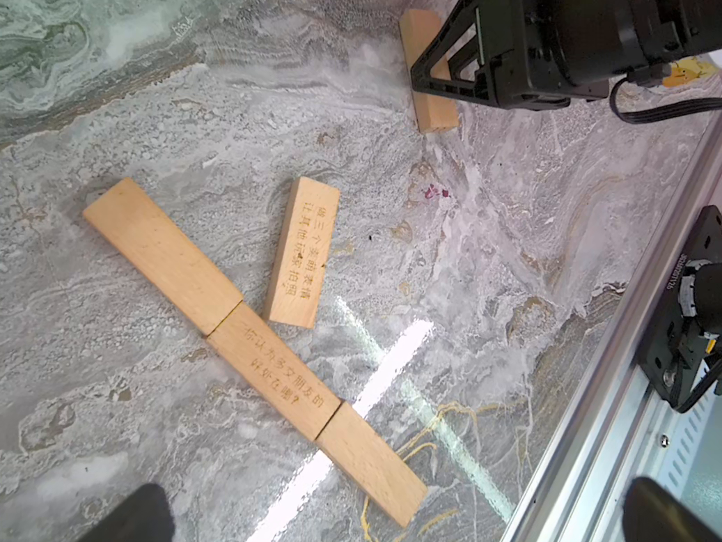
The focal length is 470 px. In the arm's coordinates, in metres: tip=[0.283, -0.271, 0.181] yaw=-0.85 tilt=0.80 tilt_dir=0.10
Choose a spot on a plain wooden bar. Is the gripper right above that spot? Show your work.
Plain wooden bar: at (349, 442)
Spot straight below the gripper: (229, 391)
Error right in the picture ≈ 0.061 m
Error up in the picture ≈ -0.028 m
Picture right, in the arm's axes = (cos(yaw), sin(yaw)) = (cos(-0.85), sin(-0.85)) = (0.660, -0.751)
Picture up, in the arm's axes = (-sin(yaw), cos(yaw)) = (0.751, 0.660)
Move = error right × picture right + error up × picture up = 0.061 × (0.660, -0.751) + (-0.028) × (0.751, 0.660) = (0.019, -0.064) m
Goal = tip + move = (0.283, -0.271) + (0.019, -0.064) = (0.302, -0.335) m
Length of the move = √(0.019² + (-0.064)²) = 0.067 m
Lined up (within 0.02 m)? 0.067 ≥ 0.02, so no
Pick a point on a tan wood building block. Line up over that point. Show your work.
Tan wood building block: at (312, 204)
Spot straight below the gripper: (229, 391)
Error right in the picture ≈ 0.037 m
Error up in the picture ≈ 0.092 m
Picture right, in the arm's axes = (cos(yaw), sin(yaw)) = (cos(-0.85), sin(-0.85)) = (0.660, -0.751)
Picture up, in the arm's axes = (-sin(yaw), cos(yaw)) = (0.751, 0.660)
Move = error right × picture right + error up × picture up = 0.037 × (0.660, -0.751) + 0.092 × (0.751, 0.660) = (0.094, 0.033) m
Goal = tip + move = (0.283, -0.271) + (0.094, 0.033) = (0.377, -0.238) m
Length of the move = √(0.094² + 0.033²) = 0.100 m
Lined up to begin with (within 0.02 m)? 0.100 ≥ 0.02, so no
